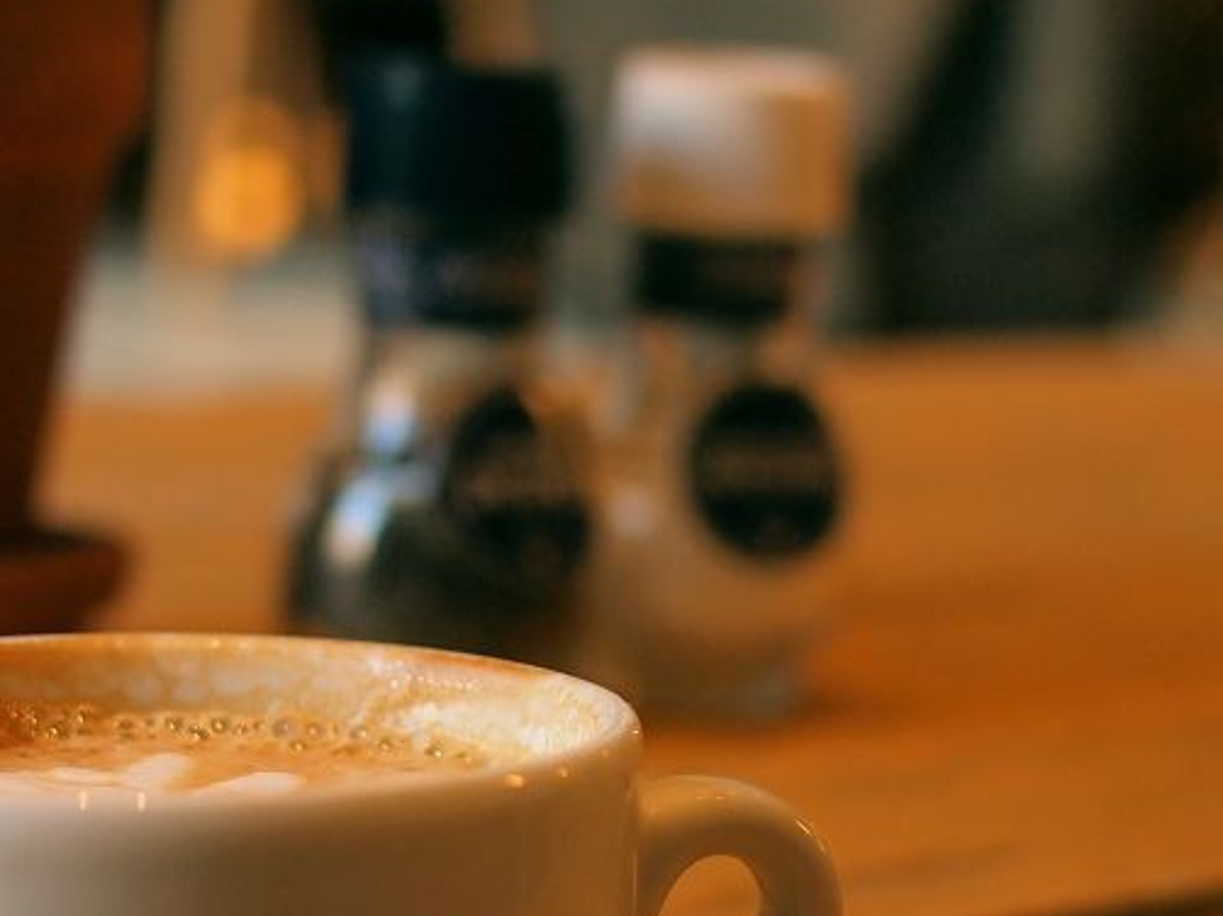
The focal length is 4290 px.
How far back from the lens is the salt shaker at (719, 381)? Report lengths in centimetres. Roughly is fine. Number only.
70
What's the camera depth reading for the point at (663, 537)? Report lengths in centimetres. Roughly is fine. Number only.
70
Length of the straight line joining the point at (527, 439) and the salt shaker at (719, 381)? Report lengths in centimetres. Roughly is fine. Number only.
4
